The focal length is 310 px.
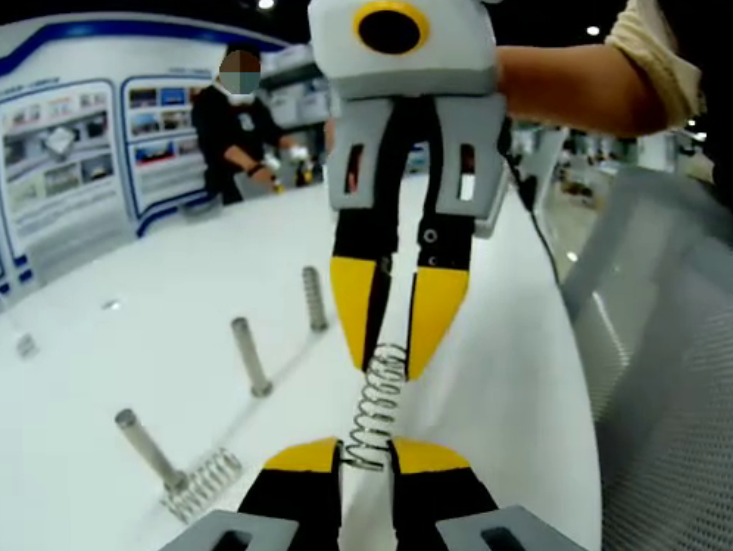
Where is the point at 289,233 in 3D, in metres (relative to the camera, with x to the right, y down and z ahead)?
(-0.160, -0.088, 0.633)

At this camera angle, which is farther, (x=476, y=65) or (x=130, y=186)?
(x=130, y=186)

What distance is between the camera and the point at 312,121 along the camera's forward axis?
2.447 metres

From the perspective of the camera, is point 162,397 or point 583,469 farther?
point 162,397

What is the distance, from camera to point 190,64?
73.63 inches

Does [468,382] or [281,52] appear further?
[281,52]

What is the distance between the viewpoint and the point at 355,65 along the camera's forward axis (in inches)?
4.33

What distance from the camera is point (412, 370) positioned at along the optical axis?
119 millimetres

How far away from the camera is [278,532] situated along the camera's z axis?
46 mm

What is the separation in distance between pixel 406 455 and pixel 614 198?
0.340 m

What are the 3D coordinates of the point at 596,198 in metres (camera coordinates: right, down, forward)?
(3.102, -1.084, 3.277)

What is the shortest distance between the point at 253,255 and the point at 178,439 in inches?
15.24

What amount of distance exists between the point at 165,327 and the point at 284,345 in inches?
6.34

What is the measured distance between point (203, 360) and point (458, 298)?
8.88 inches

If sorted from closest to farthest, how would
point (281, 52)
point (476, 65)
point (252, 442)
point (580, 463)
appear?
1. point (476, 65)
2. point (580, 463)
3. point (252, 442)
4. point (281, 52)

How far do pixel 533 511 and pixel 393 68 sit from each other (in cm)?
20.9

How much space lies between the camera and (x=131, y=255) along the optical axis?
0.680 m

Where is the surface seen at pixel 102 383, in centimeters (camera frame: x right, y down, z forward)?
(-24.7, 9.8, 20.0)

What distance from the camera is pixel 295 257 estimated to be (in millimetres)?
476

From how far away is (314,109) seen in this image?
7.929 feet

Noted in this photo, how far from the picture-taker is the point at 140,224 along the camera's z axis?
1803 mm

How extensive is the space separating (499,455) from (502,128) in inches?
6.43

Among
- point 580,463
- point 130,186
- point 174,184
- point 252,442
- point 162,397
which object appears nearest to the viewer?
point 580,463
